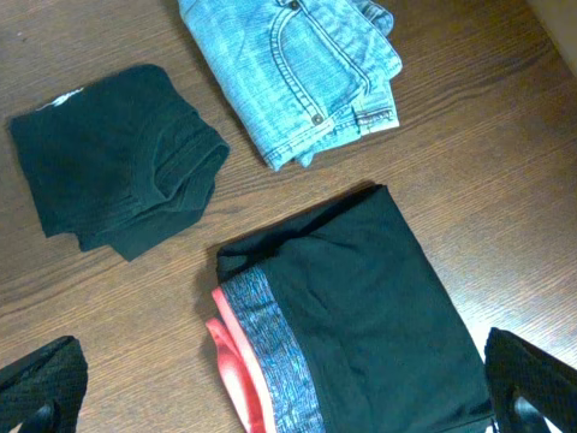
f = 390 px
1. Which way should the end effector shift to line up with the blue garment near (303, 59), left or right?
Right.
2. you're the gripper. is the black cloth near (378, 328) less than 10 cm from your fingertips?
No.
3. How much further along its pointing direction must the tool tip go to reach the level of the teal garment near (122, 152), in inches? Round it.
10 in.
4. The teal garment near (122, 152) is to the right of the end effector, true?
No.
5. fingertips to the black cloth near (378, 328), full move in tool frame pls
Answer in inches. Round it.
4 in to the right, 6 in down, 7 in forward.
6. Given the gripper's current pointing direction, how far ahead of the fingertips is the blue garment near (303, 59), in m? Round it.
0.31 m.
